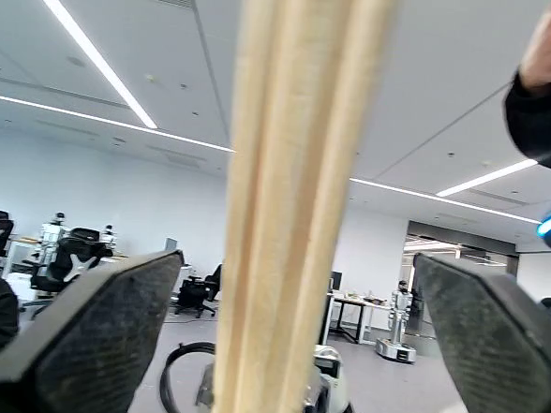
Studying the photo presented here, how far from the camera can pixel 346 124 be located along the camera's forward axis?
0.072m

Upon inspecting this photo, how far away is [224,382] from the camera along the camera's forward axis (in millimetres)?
79

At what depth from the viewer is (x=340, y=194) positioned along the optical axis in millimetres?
75

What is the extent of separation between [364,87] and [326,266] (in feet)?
0.152

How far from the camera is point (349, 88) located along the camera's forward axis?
7.0 cm

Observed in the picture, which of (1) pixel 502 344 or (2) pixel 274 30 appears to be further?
(2) pixel 274 30

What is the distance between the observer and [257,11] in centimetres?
7.1

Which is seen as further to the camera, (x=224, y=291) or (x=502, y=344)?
(x=224, y=291)

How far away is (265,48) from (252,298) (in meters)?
0.063

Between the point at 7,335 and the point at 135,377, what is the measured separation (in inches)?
44.06

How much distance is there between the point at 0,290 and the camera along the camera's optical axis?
2.915 feet

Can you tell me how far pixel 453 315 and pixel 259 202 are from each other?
0.054 meters

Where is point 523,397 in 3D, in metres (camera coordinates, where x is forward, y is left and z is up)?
(0.041, -0.041, -0.031)

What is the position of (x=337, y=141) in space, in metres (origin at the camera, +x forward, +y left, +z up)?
(0.072, -0.016, 0.016)

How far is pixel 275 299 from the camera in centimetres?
7.3

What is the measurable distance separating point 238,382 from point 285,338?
0.020m

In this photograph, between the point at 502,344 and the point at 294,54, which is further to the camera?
the point at 294,54

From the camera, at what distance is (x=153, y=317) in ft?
0.251

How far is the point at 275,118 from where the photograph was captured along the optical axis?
7.0cm

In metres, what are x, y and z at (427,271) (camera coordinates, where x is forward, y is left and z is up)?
(0.078, -0.044, -0.018)

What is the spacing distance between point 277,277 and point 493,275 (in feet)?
0.159
